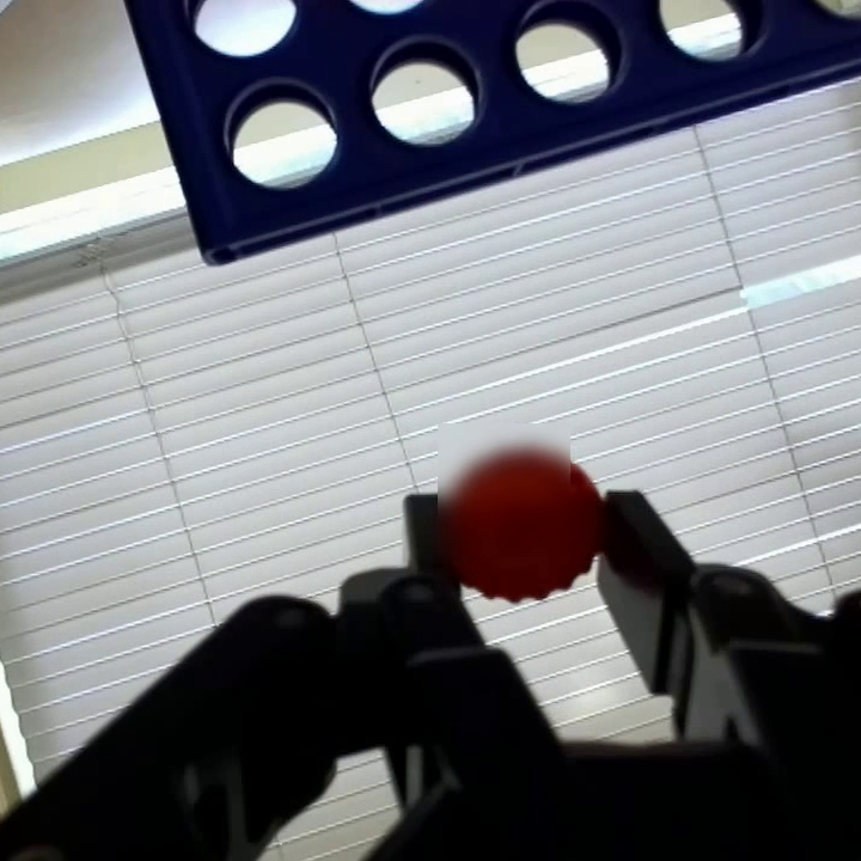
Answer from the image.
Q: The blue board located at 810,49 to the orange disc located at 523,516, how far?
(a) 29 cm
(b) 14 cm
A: b
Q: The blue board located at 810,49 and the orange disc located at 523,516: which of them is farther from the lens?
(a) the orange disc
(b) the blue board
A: b
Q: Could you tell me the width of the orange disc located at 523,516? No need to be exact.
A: 3 cm.
